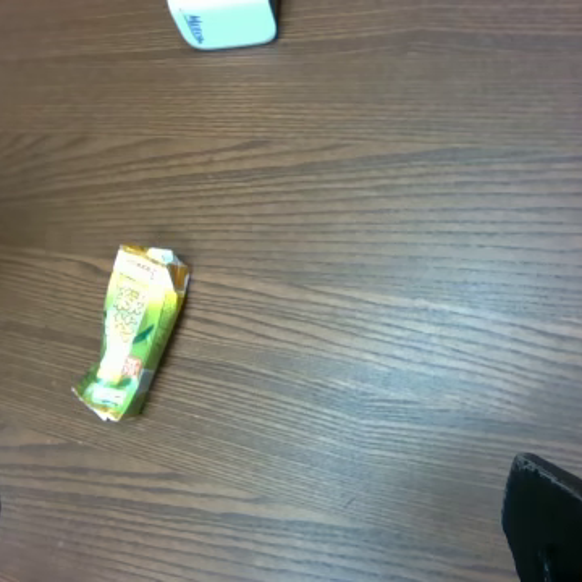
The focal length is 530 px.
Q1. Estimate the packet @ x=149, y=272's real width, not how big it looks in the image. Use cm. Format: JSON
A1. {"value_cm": 5}

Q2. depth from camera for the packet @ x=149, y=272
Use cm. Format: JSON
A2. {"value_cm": 42}

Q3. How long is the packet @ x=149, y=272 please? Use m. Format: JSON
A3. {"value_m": 0.14}

